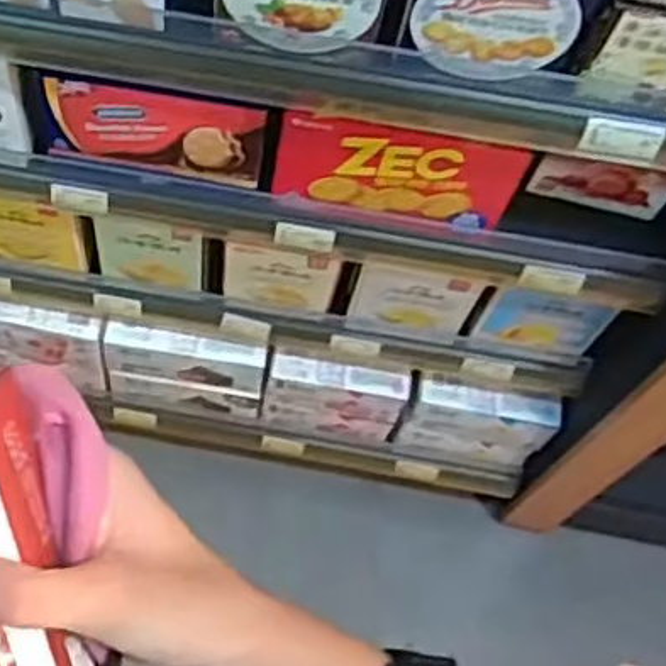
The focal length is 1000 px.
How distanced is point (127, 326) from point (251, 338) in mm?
174

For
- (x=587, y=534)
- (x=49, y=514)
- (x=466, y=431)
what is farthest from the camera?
(x=587, y=534)

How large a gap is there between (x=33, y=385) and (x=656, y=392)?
1065 millimetres

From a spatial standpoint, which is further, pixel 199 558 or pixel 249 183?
pixel 249 183

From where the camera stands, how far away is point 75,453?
37.5 centimetres

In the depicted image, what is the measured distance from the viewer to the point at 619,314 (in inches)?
49.00

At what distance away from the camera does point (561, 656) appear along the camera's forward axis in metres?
1.696

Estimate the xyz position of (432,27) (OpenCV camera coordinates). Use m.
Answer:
(0.081, -0.254, 0.851)

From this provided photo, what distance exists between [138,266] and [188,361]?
20.7 cm

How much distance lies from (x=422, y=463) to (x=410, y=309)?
0.405m

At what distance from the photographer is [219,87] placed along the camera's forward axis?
94.8 cm

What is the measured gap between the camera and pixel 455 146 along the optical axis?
99.9 centimetres

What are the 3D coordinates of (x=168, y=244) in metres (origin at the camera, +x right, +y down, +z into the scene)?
(-0.200, -0.107, 1.195)

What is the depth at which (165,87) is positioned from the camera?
0.953 metres

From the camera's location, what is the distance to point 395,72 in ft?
2.996

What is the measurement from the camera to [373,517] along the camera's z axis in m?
1.713

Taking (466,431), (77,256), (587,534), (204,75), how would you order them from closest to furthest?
(204,75) → (77,256) → (466,431) → (587,534)

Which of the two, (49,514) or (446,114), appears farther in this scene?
(446,114)

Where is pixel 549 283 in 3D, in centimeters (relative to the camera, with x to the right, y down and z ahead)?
(23.7, -5.5, 116.0)

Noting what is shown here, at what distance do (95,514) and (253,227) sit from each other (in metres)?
0.783

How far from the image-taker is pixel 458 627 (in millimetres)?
1724

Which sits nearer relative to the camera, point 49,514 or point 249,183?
point 49,514

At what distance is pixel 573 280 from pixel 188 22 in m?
0.526
